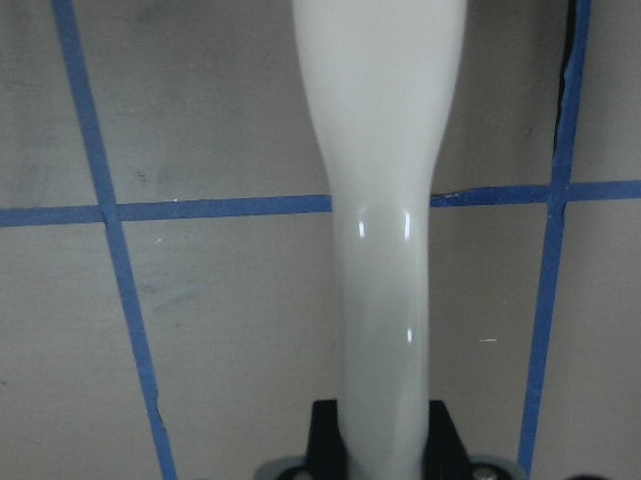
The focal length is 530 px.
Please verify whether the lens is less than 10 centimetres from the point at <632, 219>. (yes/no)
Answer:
No
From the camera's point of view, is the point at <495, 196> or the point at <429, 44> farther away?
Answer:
point at <495, 196>
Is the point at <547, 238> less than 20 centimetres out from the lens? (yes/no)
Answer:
No
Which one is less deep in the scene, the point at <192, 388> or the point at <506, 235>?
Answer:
point at <506, 235>
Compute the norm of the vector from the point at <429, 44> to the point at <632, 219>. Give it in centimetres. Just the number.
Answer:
22.3
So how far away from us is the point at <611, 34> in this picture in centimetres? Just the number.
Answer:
23.9
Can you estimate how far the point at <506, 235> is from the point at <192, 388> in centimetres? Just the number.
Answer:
21.1
